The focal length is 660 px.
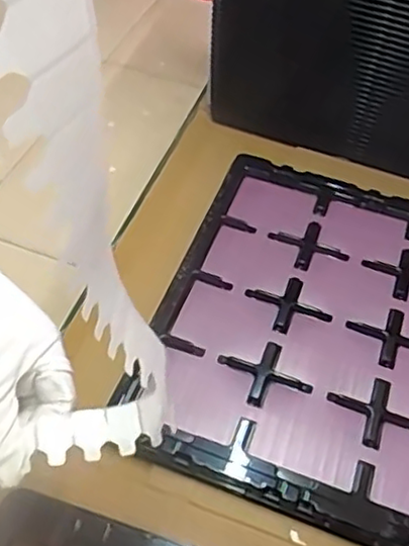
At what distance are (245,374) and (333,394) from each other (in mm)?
81

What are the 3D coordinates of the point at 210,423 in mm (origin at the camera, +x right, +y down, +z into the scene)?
(6, 127, 583)

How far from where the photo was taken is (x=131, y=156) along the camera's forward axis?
203.9 centimetres

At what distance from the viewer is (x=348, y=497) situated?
545 mm

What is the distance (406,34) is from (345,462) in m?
0.46

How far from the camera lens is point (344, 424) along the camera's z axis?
0.59 meters

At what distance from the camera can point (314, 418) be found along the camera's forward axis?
59.1cm

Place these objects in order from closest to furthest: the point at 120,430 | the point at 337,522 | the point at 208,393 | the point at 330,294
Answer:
the point at 120,430
the point at 337,522
the point at 208,393
the point at 330,294

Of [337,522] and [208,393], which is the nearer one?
[337,522]

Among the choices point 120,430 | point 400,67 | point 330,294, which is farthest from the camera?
point 400,67

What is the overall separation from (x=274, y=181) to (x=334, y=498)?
0.36 metres

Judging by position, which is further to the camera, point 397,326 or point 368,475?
point 397,326

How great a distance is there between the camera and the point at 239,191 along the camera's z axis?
0.75m

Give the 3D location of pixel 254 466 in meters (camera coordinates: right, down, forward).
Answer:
(0.042, 0.157, 0.558)

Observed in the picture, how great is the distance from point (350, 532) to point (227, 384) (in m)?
0.16

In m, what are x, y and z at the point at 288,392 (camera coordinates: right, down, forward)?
(0.076, 0.106, 0.603)

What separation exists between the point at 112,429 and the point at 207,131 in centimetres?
52.8

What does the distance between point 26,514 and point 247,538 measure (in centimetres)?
18.6

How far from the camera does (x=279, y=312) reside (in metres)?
0.66

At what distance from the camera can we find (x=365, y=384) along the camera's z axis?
0.61 metres

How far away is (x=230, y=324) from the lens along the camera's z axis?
2.120 ft

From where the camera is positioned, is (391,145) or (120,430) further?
(391,145)

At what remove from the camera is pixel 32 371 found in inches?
15.81
